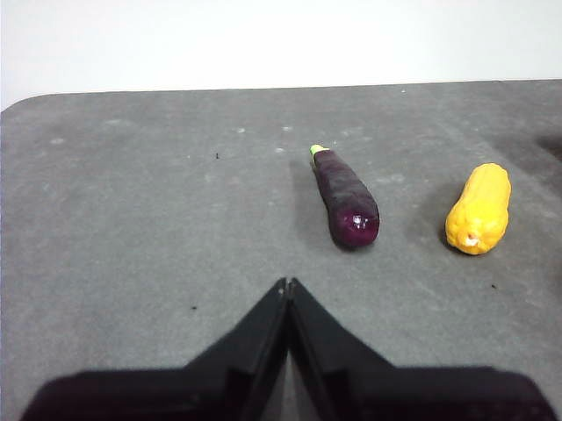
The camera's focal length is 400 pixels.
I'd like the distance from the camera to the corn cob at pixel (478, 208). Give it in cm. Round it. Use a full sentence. The corn cob at pixel (478, 208) appears at a camera distance of 31 cm.
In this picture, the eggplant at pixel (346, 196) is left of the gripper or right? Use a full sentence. The lateral correction needed for the eggplant at pixel (346, 196) is to the right.
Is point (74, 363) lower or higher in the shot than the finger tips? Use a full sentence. In the shot, point (74, 363) appears lower than the finger tips.
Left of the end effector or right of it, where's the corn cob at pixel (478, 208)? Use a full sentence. Aligning the TCP with the corn cob at pixel (478, 208) requires a shift to the right.
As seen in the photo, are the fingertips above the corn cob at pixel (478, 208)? No.
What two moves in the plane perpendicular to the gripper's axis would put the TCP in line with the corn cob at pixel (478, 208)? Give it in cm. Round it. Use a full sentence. To center the corn cob at pixel (478, 208) on the tool axis, the gripper moves 15 cm right and 4 cm down.
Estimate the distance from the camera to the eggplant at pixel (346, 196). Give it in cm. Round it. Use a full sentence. The distance from the camera to the eggplant at pixel (346, 196) comes out to 33 cm.
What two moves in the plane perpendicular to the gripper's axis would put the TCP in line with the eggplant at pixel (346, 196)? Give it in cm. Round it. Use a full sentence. The sideways and vertical offset from the gripper's axis to the eggplant at pixel (346, 196) is 5 cm right and 3 cm down.
